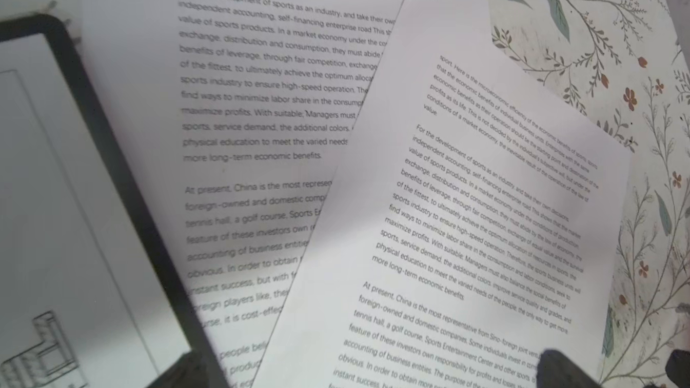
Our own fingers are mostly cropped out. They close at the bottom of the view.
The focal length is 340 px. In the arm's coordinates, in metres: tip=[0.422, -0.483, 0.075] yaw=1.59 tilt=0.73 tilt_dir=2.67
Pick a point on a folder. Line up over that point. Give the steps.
Folder: at (131, 192)
Going straight down, the gripper lands at: (315, 317)
Gap right in the picture ≈ -0.073 m
Gap up in the picture ≈ 0.050 m
Picture right, in the arm's axes = (cos(yaw), sin(yaw)) = (cos(1.59), sin(1.59)) = (-0.019, 1.000)
Picture up, in the arm's axes = (-sin(yaw), cos(yaw)) = (-1.000, -0.019)
Move = gap right × picture right + gap up × picture up = -0.073 × (-0.019, 1.000) + 0.050 × (-1.000, -0.019) = (-0.049, -0.074) m
Goal = tip + move = (0.422, -0.483) + (-0.049, -0.074) = (0.373, -0.557) m
Length of the move = √((-0.049)² + (-0.074)²) = 0.089 m
Lined up before the move (within 0.02 m)? 0.089 ≥ 0.02, so no
